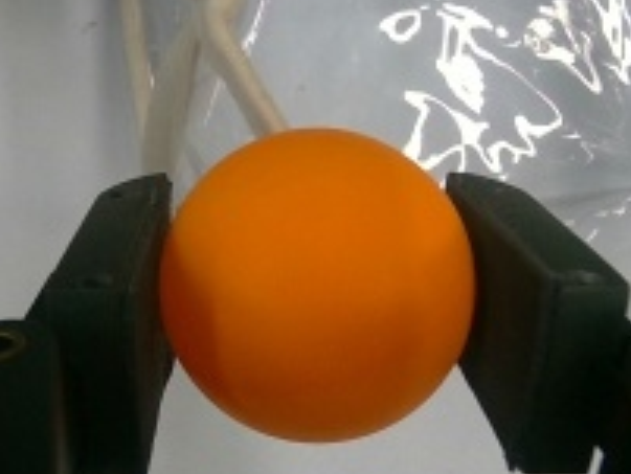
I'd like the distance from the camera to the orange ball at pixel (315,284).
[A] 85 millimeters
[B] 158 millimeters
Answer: A
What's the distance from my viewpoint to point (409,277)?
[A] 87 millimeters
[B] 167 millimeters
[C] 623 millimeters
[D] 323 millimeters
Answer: A
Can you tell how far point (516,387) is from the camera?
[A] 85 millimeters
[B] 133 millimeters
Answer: A
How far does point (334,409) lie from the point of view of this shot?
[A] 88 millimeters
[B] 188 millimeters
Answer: A
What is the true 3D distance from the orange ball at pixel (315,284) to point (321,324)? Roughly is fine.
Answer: 5 millimeters
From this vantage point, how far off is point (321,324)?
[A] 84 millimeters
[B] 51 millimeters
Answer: A
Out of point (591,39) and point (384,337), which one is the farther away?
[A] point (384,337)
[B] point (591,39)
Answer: B
